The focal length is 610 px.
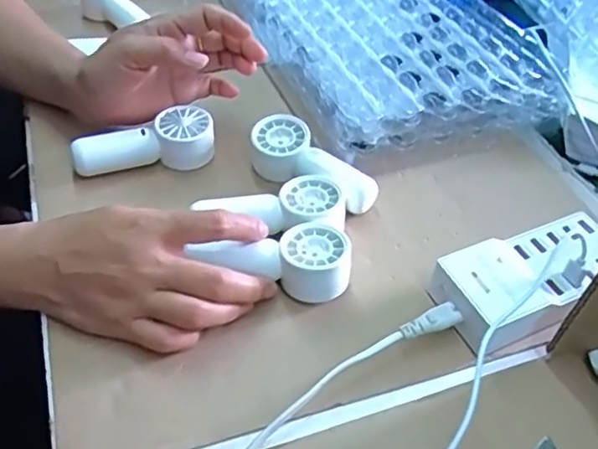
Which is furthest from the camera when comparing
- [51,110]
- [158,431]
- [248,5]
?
[248,5]

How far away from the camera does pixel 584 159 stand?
53.5cm

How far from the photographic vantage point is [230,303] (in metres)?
0.37

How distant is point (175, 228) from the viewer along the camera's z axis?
367mm

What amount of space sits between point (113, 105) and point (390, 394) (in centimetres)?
30.8

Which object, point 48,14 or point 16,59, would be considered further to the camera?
point 48,14

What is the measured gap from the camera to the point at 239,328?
0.39m

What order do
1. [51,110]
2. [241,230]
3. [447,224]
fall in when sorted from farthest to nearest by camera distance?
[51,110] > [447,224] > [241,230]

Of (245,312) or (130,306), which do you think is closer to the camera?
(130,306)

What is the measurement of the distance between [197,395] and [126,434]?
0.144ft

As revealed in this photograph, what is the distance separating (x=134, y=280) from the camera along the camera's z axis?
0.36 metres

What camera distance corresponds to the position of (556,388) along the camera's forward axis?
37.2 cm

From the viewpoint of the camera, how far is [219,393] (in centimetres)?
35.8

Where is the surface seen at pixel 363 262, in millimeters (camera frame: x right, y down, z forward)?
(47, 28, 440)

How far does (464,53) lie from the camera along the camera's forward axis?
572 millimetres

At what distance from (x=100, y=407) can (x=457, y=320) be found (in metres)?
0.22

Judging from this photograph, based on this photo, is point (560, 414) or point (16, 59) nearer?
point (560, 414)

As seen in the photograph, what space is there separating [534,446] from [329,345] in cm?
12.9

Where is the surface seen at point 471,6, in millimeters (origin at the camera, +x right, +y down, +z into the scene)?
(179, -226, 631)

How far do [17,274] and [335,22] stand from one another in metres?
0.39

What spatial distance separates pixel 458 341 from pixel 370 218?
0.12 meters

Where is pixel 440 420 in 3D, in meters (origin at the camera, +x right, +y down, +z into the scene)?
(0.083, 0.114, 0.356)

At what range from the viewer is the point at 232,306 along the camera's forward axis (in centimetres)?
37.6
